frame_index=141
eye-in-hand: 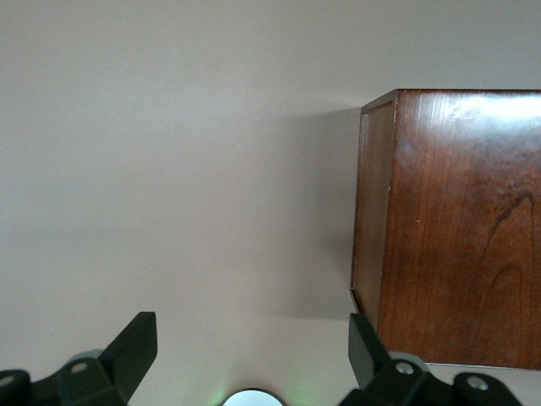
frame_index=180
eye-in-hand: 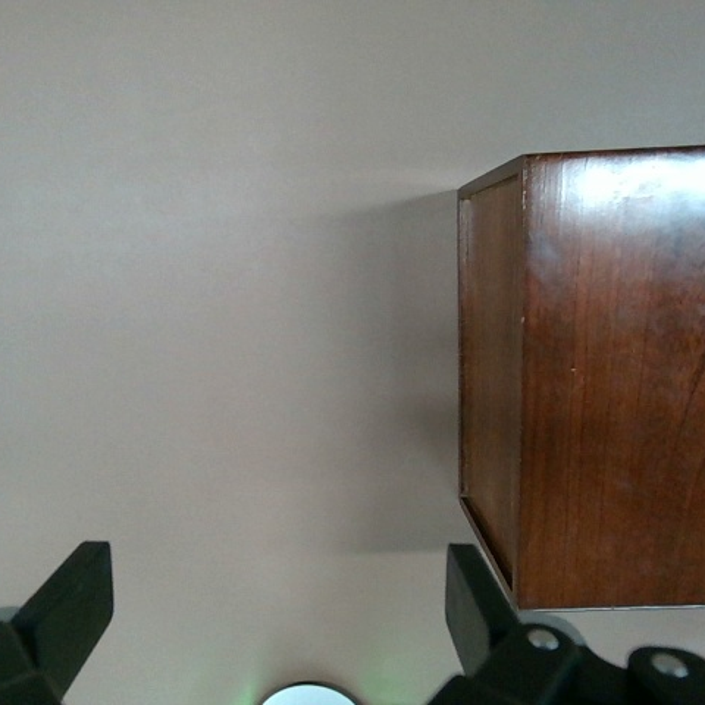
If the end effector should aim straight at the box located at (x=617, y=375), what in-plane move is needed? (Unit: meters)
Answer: 0.227 meters right, then 0.029 meters up
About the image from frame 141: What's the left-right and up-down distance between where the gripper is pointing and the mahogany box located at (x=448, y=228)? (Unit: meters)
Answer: 0.219 meters right, then 0.016 meters up
